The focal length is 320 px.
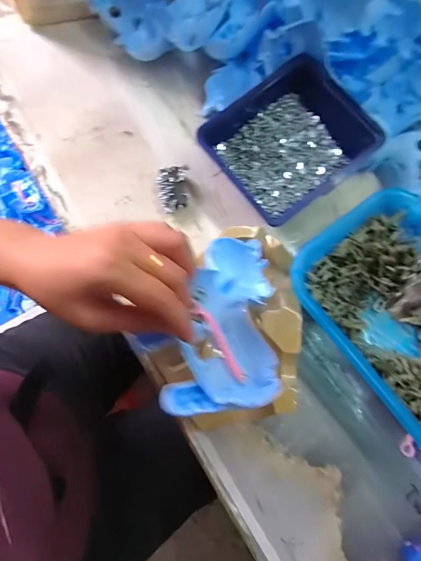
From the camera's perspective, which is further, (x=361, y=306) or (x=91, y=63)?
(x=91, y=63)

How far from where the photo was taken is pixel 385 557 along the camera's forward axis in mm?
318

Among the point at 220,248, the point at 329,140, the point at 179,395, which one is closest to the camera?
the point at 179,395

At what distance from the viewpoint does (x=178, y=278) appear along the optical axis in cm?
22.1

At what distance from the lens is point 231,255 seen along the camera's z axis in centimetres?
31.2

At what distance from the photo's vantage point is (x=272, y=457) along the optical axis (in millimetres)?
331

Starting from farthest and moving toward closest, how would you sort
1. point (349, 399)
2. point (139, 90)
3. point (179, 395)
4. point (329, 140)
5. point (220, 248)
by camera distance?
point (139, 90)
point (329, 140)
point (349, 399)
point (220, 248)
point (179, 395)

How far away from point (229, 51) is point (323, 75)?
4.66 inches

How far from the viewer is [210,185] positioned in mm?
413

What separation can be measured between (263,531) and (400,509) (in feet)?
0.471

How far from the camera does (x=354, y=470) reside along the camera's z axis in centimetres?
33.1

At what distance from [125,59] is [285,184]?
277 millimetres

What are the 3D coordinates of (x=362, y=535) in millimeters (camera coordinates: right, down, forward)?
(151, 253, 322)

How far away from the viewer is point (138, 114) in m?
0.423

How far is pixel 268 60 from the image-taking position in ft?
1.234

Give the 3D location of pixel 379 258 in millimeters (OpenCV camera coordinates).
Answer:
(188, -25, 363)

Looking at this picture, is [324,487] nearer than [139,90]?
Yes

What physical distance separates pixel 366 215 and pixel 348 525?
32.0 cm

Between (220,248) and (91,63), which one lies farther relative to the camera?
(91,63)

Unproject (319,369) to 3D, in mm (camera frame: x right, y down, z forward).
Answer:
(119, 97, 355)

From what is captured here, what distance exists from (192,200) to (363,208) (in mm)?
192

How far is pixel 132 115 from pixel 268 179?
0.647 ft

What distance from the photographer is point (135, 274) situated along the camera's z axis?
20.4 centimetres
